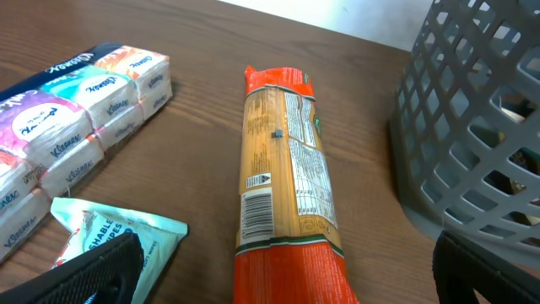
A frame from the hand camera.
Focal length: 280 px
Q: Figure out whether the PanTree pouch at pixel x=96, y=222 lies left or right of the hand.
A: left
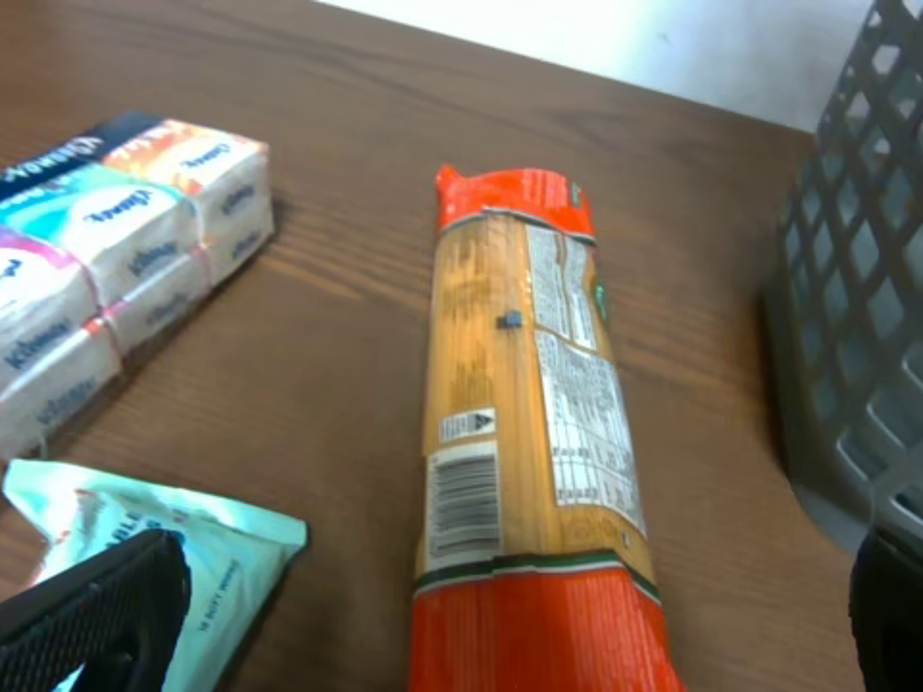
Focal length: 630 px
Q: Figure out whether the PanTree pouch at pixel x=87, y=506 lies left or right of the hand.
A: left
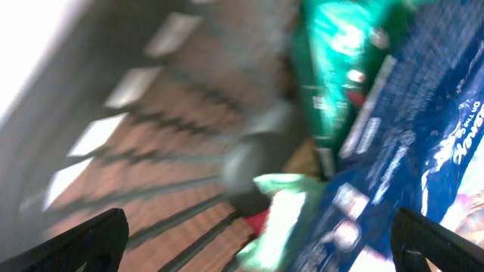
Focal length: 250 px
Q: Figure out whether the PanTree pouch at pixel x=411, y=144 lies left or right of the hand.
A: right
